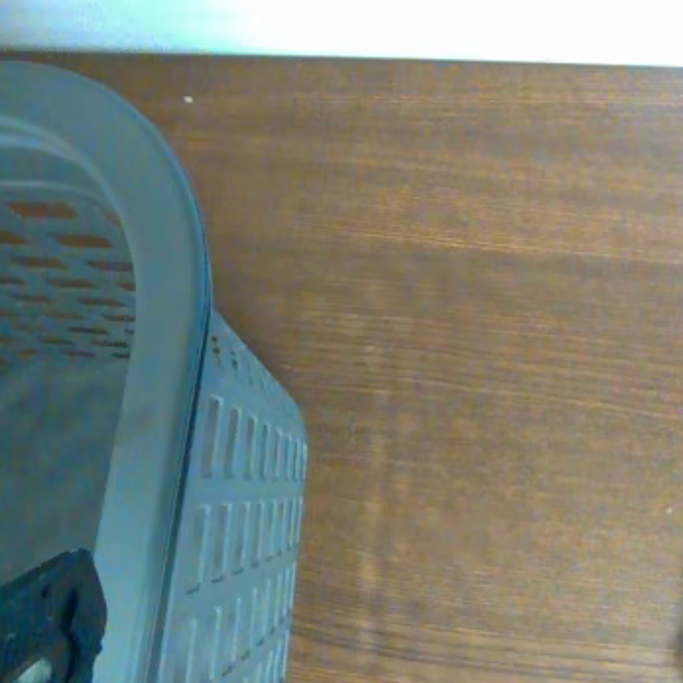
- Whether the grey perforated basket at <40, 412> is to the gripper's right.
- No.
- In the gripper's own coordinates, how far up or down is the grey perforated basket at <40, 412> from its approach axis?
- 0.155 meters down.
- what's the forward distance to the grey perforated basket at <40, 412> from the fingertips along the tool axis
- About 0.303 meters.
